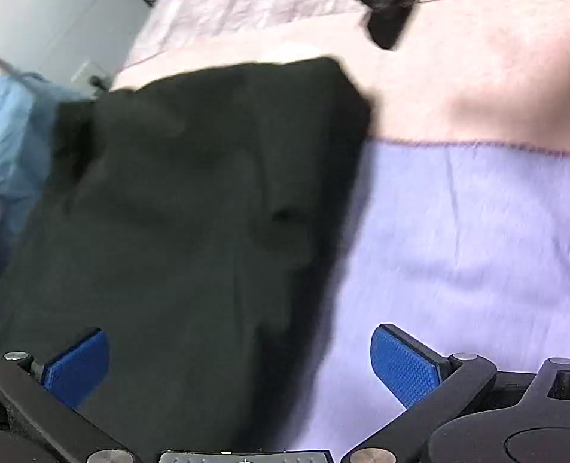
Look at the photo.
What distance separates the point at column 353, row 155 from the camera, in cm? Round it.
The camera is 27 cm from the point at column 353, row 155.

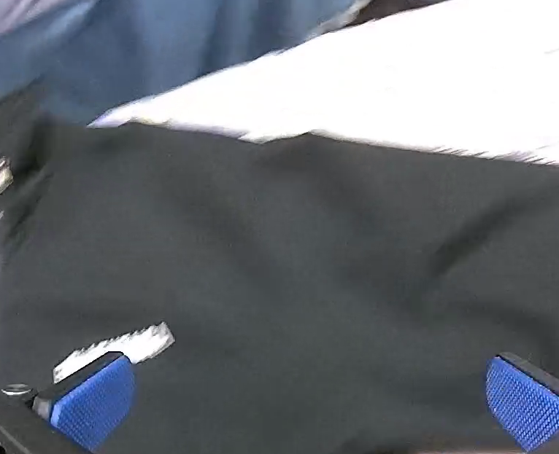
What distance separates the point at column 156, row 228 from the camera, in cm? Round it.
The camera is 34 cm from the point at column 156, row 228.

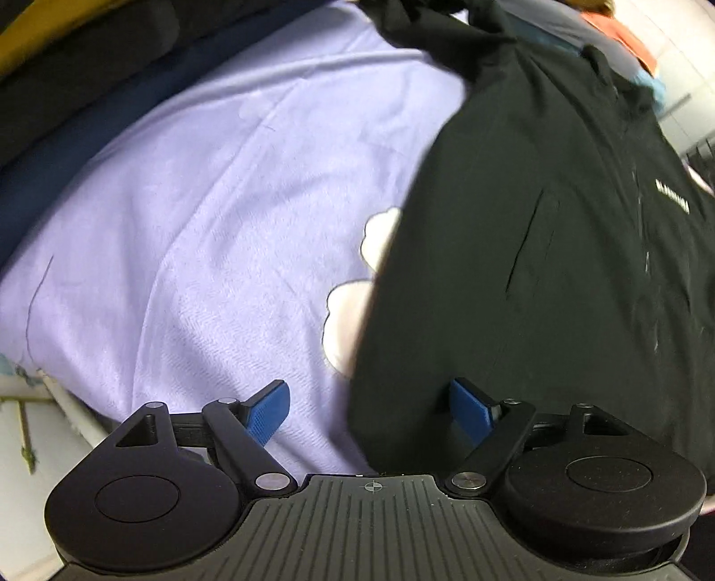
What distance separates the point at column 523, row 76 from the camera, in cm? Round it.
The camera is 31 cm from the point at column 523, row 76.

